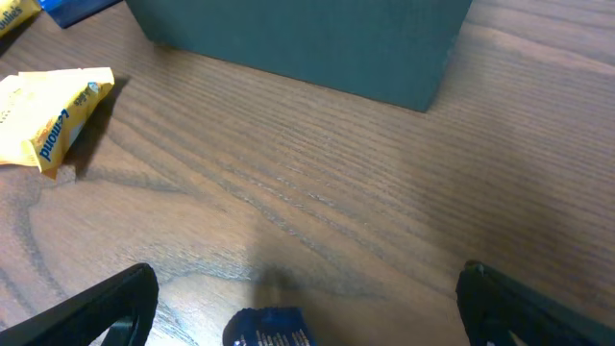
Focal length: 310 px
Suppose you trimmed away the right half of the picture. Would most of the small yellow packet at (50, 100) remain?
yes
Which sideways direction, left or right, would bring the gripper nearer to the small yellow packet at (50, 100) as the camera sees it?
left
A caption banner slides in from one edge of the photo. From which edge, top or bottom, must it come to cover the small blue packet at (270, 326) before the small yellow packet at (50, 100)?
bottom
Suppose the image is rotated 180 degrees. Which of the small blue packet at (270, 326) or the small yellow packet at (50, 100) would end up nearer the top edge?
the small blue packet
